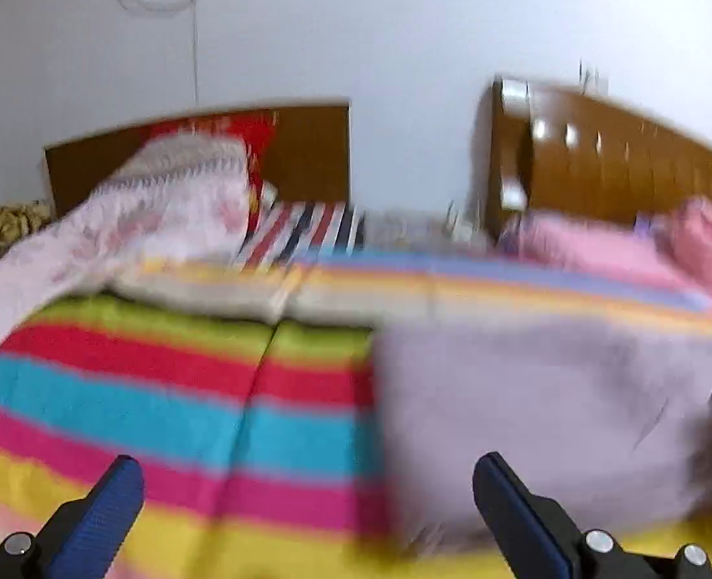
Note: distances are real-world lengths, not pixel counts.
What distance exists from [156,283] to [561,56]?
1.912 m

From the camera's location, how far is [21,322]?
37.3 centimetres

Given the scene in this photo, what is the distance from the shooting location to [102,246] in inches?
43.34

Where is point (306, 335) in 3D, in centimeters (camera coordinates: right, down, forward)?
(-4.8, 4.5, 39.1)

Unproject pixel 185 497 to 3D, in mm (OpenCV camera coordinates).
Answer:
(-105, 127, 208)

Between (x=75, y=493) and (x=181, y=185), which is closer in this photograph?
(x=75, y=493)

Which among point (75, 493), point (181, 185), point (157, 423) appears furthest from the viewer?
point (181, 185)

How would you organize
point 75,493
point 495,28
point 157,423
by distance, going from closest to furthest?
point 75,493 < point 157,423 < point 495,28

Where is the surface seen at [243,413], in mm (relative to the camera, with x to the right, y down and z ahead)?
(-85, 93, 285)

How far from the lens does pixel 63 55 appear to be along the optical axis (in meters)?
1.327

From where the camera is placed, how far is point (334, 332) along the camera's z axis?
1.310 feet

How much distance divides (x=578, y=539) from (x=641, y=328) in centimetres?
51.9

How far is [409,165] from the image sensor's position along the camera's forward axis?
1.686m

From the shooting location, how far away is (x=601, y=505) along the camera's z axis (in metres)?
0.194

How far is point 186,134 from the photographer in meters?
1.337

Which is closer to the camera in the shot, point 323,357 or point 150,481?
point 150,481

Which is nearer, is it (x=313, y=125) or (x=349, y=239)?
(x=349, y=239)

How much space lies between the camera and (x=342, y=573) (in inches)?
6.72

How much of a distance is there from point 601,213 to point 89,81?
2.420 meters

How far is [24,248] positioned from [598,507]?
4.710 ft

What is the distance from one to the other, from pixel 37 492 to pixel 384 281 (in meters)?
0.450

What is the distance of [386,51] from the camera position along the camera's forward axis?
1.478 m

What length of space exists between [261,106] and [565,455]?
165.1 centimetres
